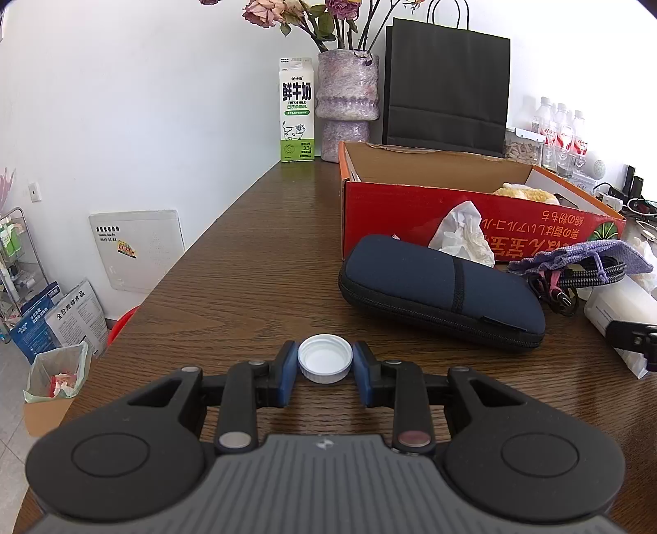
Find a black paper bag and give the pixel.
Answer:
[448, 82]

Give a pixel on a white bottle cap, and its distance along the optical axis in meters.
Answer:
(325,358), 0.157 meters

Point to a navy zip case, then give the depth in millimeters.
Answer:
[439,288], 168 millimeters

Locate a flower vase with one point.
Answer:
(347, 103)

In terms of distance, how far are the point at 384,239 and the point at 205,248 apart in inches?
7.14

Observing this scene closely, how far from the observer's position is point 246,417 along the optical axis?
6.9cm

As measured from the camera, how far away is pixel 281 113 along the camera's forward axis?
0.572 m

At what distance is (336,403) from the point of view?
14.8 cm

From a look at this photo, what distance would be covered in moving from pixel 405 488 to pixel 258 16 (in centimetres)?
58.3

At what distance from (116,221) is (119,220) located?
0.015m

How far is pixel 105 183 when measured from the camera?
80.1 cm

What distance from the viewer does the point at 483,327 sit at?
0.518 feet

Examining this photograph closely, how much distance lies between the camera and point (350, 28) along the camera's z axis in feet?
1.439

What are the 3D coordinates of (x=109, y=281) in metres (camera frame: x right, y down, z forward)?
(-0.877, 0.029, 1.021)

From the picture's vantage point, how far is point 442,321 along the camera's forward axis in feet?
0.547

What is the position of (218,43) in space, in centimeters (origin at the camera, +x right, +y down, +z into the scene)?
(-27.1, -58.0, 57.2)

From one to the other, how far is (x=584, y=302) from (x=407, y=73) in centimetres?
52.0

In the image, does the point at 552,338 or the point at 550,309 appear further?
the point at 550,309

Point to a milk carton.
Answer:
(297,111)

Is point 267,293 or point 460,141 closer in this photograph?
point 267,293

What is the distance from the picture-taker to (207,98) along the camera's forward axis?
655mm

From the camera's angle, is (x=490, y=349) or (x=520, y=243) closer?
(x=490, y=349)

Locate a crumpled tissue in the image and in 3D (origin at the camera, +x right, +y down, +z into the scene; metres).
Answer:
[464, 234], at (0.111, -0.032, 0.227)
